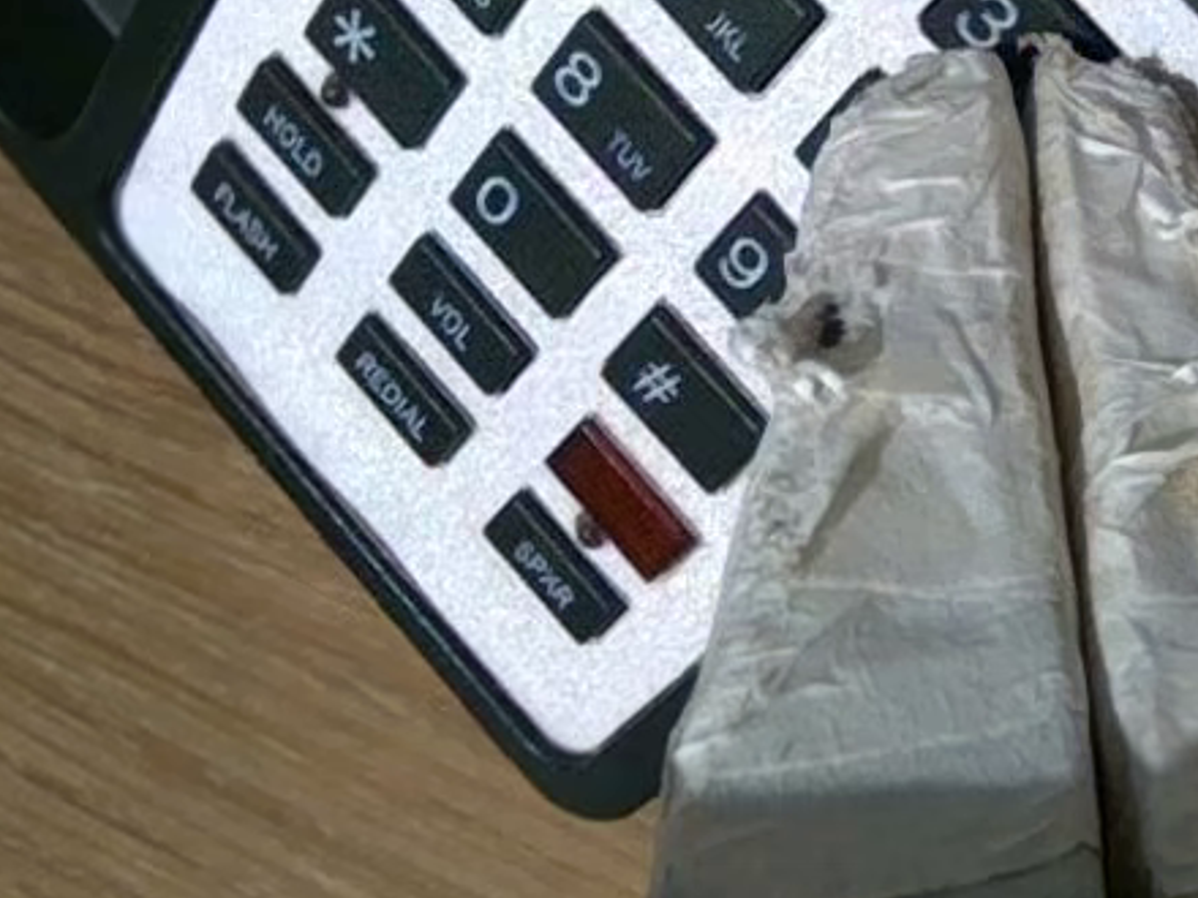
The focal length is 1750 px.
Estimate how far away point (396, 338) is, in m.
0.15
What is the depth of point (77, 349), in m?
0.22
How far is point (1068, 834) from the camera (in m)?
0.07
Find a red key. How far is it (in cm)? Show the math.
Position in the image: (633, 518)
Endpoints: (561, 444), (666, 569)
Apparent span = √((666 − 561)² + (569 − 444)²) = 163 px
Actual span ≈ 1.4 cm
Depth = focal length × actual span ÷ apparent span = 1750 × 1.4 ÷ 163 = 15.0 cm
